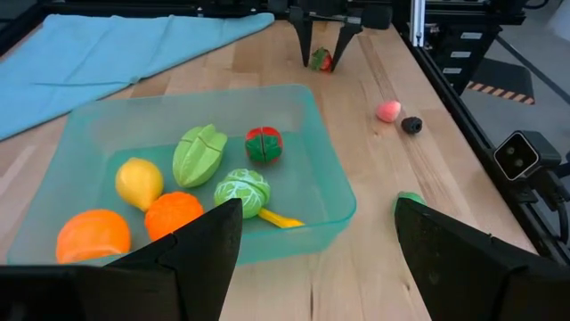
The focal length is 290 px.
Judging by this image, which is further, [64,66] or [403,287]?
[64,66]

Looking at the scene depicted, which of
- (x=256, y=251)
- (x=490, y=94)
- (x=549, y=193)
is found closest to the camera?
(x=256, y=251)

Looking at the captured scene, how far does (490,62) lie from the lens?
2178 mm

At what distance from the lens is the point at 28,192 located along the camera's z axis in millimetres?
304

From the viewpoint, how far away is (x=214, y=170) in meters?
0.31

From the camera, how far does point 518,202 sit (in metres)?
0.31

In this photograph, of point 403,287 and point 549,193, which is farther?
point 549,193

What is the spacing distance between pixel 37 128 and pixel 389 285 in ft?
1.49

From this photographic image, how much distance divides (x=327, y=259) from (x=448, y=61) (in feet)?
2.08

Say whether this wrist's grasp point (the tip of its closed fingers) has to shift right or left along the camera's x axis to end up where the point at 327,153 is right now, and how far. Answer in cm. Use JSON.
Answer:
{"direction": "right", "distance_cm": 2.8}

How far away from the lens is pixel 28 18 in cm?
54.0

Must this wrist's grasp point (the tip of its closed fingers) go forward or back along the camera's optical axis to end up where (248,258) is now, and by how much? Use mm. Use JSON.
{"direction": "forward", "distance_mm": 141}

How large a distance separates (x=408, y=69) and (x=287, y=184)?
0.33 metres

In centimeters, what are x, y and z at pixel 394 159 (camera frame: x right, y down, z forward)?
(13.2, -0.5, 35.6)

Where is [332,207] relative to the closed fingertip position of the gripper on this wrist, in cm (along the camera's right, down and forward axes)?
(3.4, 2.3, 17.2)

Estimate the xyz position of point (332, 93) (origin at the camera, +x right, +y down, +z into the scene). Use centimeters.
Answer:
(6.9, -10.8, 44.1)

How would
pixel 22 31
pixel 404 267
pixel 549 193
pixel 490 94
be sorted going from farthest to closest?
1. pixel 490 94
2. pixel 22 31
3. pixel 549 193
4. pixel 404 267

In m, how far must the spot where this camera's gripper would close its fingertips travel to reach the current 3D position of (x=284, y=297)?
0.17

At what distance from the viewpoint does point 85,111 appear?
30.0 cm

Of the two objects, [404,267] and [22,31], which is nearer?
[404,267]

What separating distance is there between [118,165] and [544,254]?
459mm

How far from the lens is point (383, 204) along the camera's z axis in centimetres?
31.0

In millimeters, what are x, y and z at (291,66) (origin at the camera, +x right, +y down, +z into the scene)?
(7, -164, 487)

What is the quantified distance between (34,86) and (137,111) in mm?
228

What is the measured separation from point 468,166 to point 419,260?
0.32m

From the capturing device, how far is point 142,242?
26.9 centimetres

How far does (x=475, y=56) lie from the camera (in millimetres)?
672
